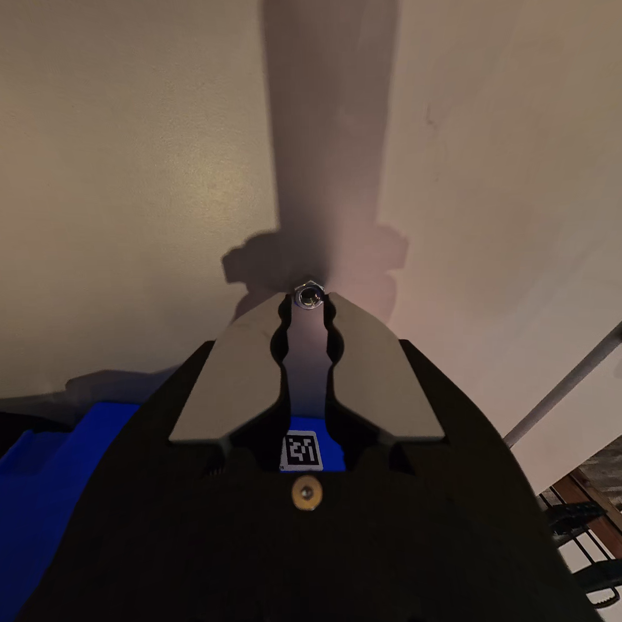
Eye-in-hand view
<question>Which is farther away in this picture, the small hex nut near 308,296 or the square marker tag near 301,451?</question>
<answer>The square marker tag</answer>
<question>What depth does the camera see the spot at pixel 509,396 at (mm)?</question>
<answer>241 millimeters</answer>
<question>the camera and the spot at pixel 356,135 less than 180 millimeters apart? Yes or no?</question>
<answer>Yes</answer>
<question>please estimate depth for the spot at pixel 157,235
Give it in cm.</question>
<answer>12 centimeters</answer>
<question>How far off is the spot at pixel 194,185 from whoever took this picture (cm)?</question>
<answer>12 centimeters</answer>
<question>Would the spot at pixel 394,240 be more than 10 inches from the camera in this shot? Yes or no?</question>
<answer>No</answer>
